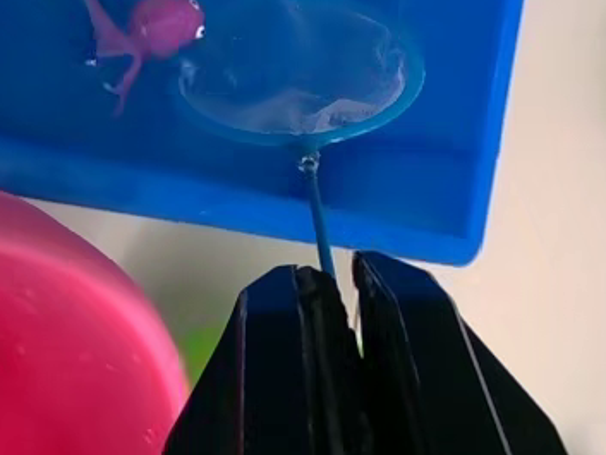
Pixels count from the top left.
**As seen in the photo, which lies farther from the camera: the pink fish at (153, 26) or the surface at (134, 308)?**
pink fish at (153, 26)

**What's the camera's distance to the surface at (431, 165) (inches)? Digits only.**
9.1

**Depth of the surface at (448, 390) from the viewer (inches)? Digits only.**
2.5

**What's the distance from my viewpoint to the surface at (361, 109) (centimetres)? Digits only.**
17.4

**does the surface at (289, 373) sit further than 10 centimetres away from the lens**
no

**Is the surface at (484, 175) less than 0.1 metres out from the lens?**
no

